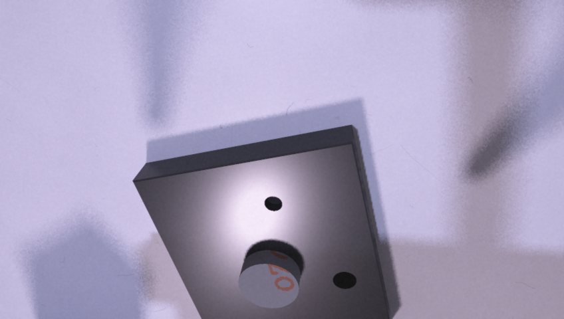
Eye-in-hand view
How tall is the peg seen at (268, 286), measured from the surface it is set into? 0.7cm
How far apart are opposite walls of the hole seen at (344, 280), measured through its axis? 0.9cm
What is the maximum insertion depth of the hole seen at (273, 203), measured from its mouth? 0.4cm
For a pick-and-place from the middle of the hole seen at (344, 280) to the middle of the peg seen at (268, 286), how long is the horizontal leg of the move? 2.8cm
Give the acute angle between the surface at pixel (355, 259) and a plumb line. 90 degrees
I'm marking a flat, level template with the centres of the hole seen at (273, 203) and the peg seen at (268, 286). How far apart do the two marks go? 3.2cm
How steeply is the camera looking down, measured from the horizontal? 59 degrees
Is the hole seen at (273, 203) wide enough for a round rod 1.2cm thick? No
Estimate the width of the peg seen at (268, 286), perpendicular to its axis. 2.2cm
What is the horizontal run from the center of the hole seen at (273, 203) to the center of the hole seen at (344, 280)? 4.2cm
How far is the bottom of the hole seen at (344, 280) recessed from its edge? 0.5cm
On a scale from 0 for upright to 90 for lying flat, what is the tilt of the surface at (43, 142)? 90 degrees
